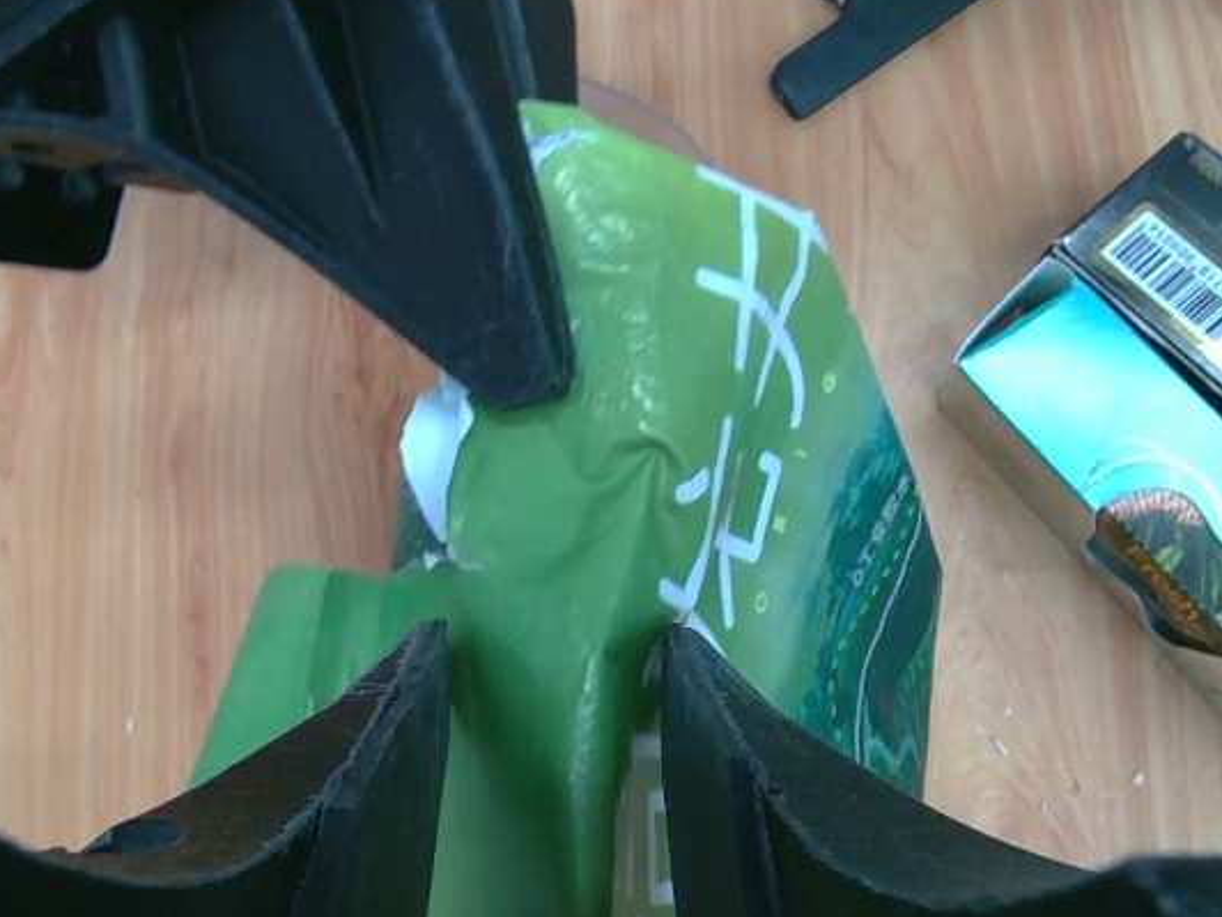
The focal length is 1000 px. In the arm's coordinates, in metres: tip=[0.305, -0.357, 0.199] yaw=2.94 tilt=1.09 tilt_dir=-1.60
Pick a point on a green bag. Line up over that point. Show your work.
Green bag: at (697, 497)
Spot straight below the gripper: (552, 647)
Offset right in the image ≈ 0.022 m
Offset up in the image ≈ 0.022 m
Image right, in the arm's axes = (cos(yaw), sin(yaw)) = (cos(2.94), sin(2.94)) = (-0.980, 0.200)
Image up, in the arm's axes = (-sin(yaw), cos(yaw)) = (-0.200, -0.980)
Move = offset right · image right + offset up · image up = 0.022 · (-0.980, 0.200) + 0.022 · (-0.200, -0.980) = (-0.026, -0.017) m
Target = tip + move = (0.305, -0.357) + (-0.026, -0.017) = (0.279, -0.374) m
Distance to move = √((-0.026)² + (-0.017)²) = 0.031 m
Lined up to begin with (within 0.02 m)? 0.031 ≥ 0.02, so no
